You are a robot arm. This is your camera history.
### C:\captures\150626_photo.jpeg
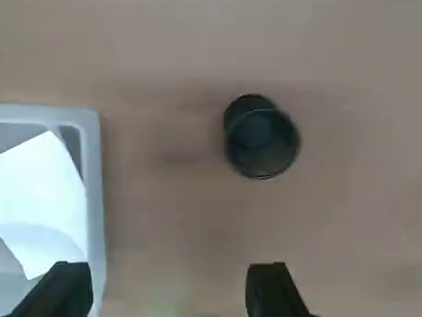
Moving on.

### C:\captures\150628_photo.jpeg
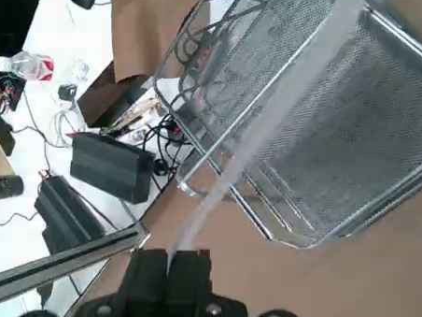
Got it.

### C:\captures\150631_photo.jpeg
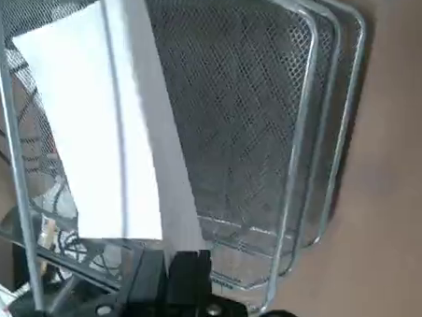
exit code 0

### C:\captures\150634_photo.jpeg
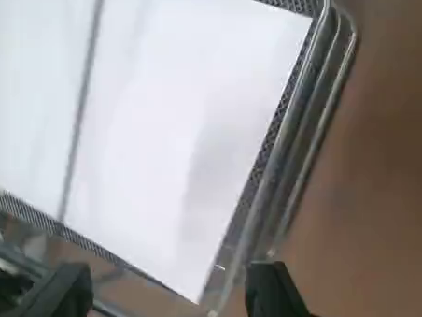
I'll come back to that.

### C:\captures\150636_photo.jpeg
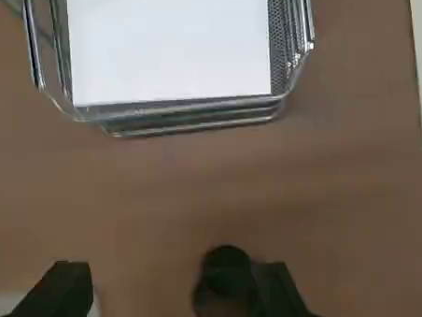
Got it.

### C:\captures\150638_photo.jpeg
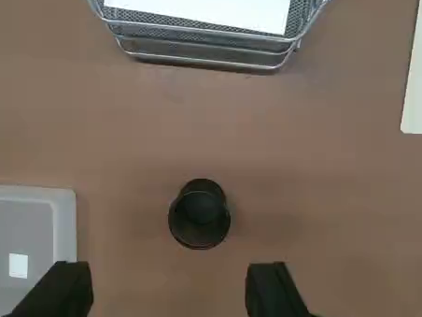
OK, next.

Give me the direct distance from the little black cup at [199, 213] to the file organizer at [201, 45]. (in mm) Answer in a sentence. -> The segment joining the little black cup at [199, 213] and the file organizer at [201, 45] has a length of 277mm.
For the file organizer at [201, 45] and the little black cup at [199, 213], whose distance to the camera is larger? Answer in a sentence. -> Comparing the file organizer at [201, 45] with the little black cup at [199, 213], the object at greater depth is the little black cup.
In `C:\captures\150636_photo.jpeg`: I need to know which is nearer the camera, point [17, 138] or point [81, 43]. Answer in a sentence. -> Comparing point [17, 138] and point [81, 43], the smaller distance from the camera belongs to point [81, 43].
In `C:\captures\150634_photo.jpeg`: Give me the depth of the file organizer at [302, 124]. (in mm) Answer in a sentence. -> The file organizer at [302, 124] lies at roughly 284mm from the camera.
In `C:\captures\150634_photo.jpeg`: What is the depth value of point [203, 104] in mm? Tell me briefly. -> Point [203, 104] is at a depth of 245mm.
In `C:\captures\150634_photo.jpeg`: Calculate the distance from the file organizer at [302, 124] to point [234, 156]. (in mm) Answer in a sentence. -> The distance from the file organizer at [302, 124] to point [234, 156] is 72mm.
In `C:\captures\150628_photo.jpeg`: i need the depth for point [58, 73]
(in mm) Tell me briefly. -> The depth at point [58, 73] is 1020mm.
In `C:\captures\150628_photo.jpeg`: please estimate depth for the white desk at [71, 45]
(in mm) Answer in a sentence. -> The distance from the camera to the white desk at [71, 45] is 974mm.
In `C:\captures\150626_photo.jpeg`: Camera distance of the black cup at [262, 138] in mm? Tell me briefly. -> The depth of the black cup at [262, 138] is 519mm.
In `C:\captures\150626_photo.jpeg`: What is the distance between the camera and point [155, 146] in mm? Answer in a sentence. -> Relative to the camera, point [155, 146] sits at a depth of 528mm.
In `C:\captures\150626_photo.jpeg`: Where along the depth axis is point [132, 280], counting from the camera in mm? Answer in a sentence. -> Relative to the camera, point [132, 280] sits at a depth of 619mm.
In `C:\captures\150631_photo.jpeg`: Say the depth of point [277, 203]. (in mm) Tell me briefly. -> Point [277, 203] sits 285mm from the camera.
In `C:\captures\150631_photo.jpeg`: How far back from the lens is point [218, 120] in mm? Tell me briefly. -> The estimated depth of point [218, 120] from the camera is 280mm.
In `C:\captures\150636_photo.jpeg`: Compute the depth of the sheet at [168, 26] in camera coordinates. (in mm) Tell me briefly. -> The sheet at [168, 26] is at a depth of 375mm.
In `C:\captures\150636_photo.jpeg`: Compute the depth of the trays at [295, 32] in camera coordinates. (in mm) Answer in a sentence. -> In camera coordinates, the trays at [295, 32] have a depth of 356mm.
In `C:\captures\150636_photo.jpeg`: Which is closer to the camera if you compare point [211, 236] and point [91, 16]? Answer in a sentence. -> Of point [211, 236] and point [91, 16], the camera is closer to point [91, 16].
